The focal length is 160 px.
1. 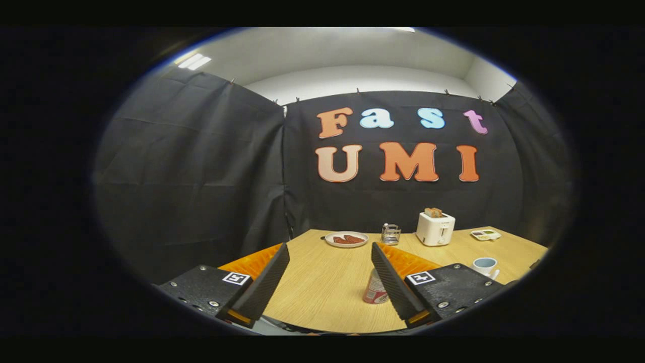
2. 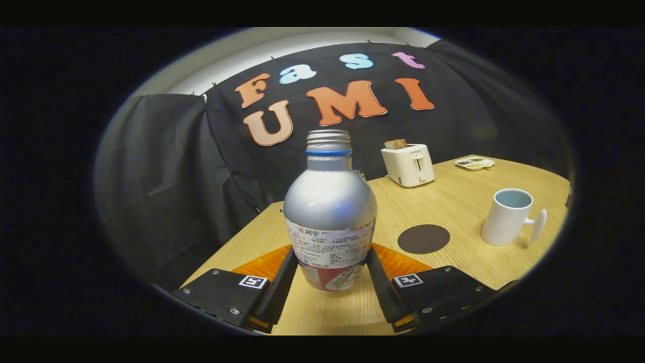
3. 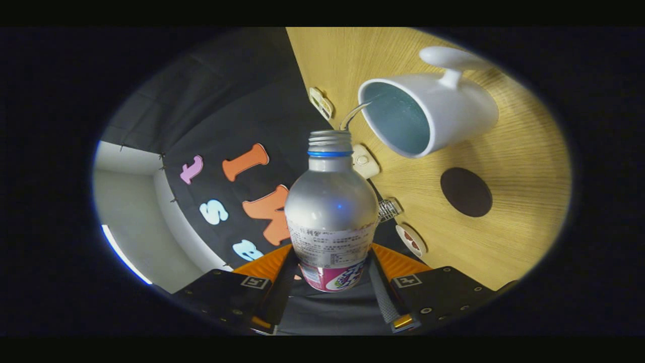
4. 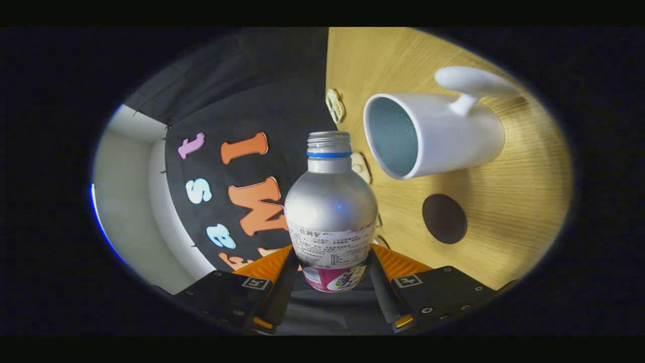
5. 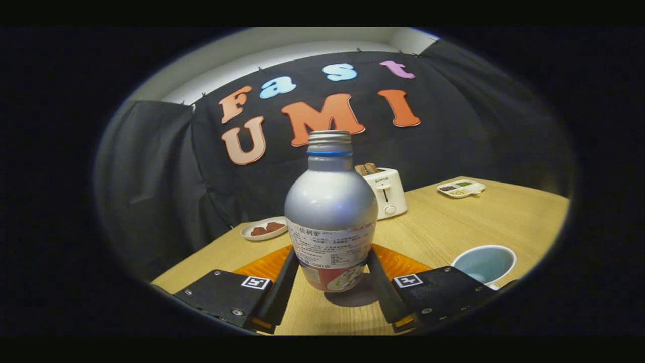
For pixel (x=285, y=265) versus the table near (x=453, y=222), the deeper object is the table near (x=453, y=222).
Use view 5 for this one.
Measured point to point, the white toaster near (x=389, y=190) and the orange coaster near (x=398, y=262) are 322 mm apart.
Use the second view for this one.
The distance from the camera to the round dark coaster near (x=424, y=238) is 234 mm.
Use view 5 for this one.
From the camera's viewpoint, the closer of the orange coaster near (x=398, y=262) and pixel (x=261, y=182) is the orange coaster near (x=398, y=262).
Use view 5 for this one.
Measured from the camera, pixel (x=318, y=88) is 616 mm away.
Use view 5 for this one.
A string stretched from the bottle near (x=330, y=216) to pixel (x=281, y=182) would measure 696 mm.
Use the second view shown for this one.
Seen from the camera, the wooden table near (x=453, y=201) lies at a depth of 295 mm.
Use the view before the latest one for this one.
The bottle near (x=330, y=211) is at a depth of 91 mm.
